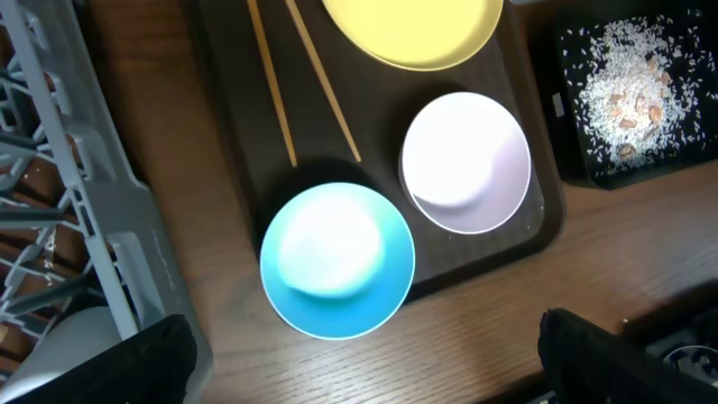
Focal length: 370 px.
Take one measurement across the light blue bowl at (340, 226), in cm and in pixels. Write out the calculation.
Actual size ~ 12.0 cm
Opposite edges: (337, 183), (337, 339)
Apparent size = 339 - 183 = 156 px
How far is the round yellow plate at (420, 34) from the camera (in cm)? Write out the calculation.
Actual size ~ 13.9 cm
Opposite edges: (347, 35), (490, 35)
Apparent size = 490 - 347 = 143 px
Distance = focal length * actual size / apparent size = 370 * 13.9 / 143 = 36.0 cm
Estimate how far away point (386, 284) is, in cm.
30.9
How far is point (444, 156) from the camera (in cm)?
34.9
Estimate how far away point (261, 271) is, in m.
0.265
